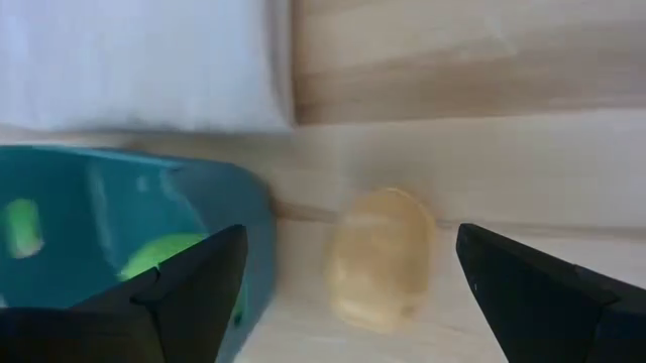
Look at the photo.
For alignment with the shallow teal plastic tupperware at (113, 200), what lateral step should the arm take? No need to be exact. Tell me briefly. About 15 cm to the left, I think.
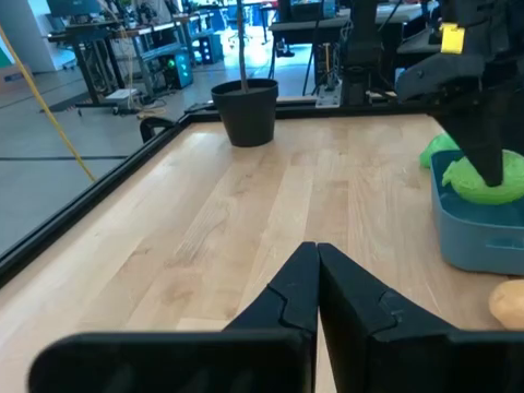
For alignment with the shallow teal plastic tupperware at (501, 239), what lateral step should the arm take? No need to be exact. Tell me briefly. About 16 cm to the right, I think.
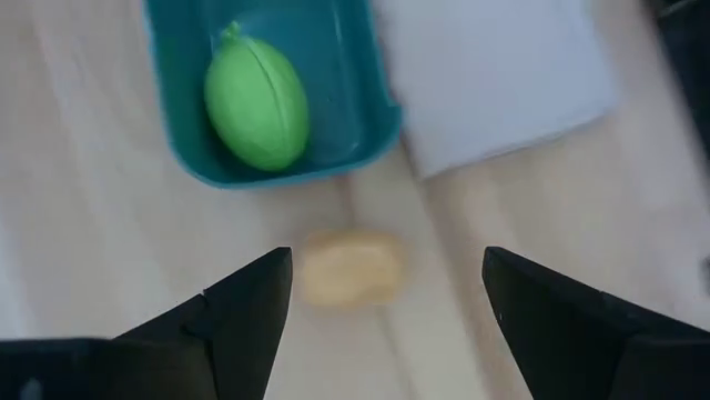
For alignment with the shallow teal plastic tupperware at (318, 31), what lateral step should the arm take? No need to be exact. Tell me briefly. About 4 cm to the left, I think.
